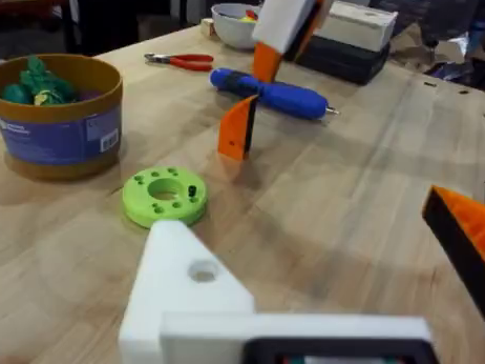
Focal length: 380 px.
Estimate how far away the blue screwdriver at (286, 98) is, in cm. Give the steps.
Actual size ≈ 22.6 cm
Opposite edges: (210, 79), (337, 111)
Apparent size = √((337 - 210)² + (111 - 79)²) = 131 px
Depth = focal length × actual size / apparent size = 380 × 22.6 / 131 = 65.6 cm
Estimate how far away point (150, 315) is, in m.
0.115
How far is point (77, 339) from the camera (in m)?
0.286
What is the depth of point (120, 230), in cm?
37.8
